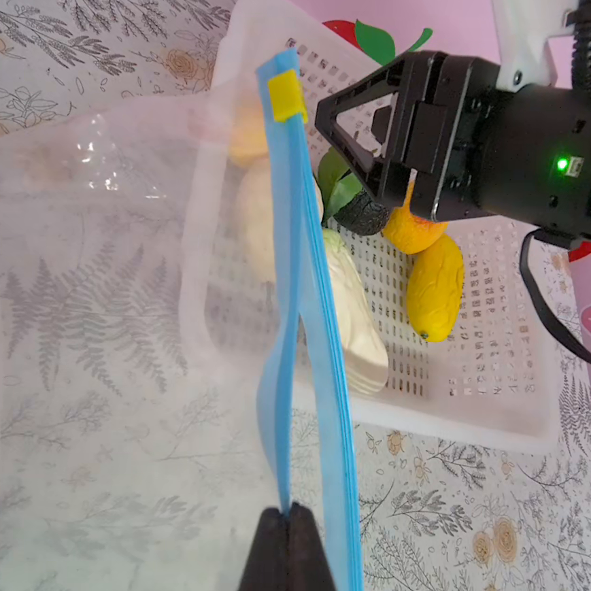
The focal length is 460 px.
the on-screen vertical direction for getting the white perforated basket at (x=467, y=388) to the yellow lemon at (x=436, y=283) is up
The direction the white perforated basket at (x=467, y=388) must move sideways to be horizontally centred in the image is left.
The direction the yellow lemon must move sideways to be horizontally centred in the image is left.
